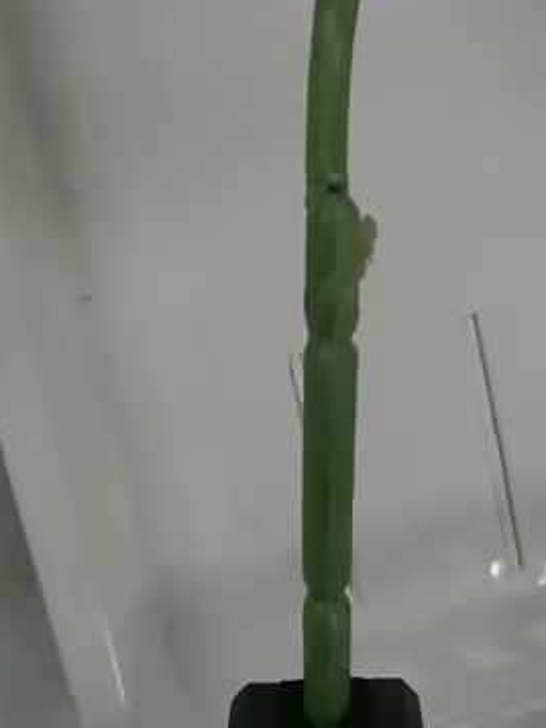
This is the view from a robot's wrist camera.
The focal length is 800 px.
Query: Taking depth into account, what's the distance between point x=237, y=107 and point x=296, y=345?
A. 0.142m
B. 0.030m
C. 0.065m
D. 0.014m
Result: C. 0.065m
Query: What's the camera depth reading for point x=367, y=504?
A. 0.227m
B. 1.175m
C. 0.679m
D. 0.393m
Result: A. 0.227m
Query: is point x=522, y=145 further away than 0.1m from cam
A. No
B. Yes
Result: B. Yes
